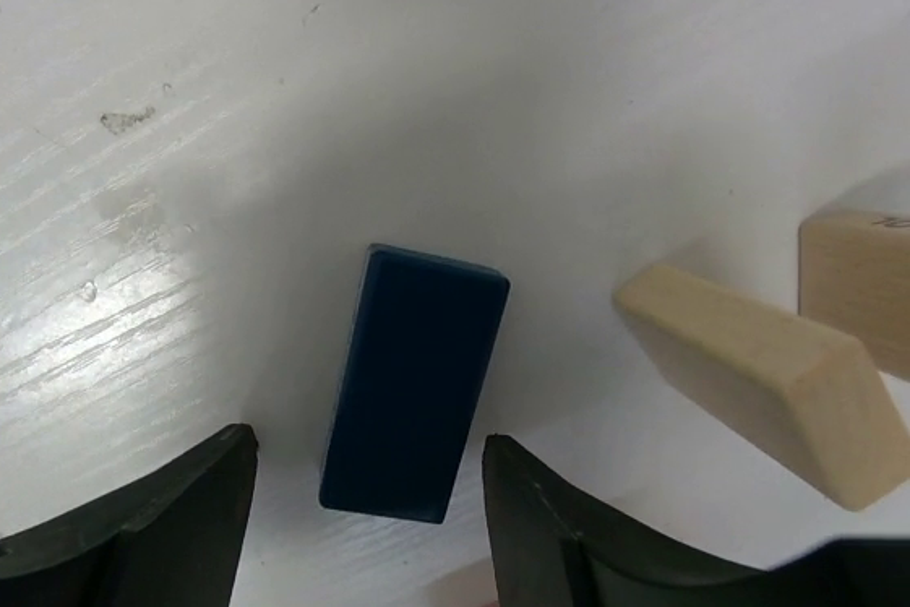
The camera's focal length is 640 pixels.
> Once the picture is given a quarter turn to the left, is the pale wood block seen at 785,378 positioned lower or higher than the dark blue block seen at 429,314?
higher
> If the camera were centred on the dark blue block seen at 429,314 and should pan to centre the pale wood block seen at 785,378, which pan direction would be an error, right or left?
left
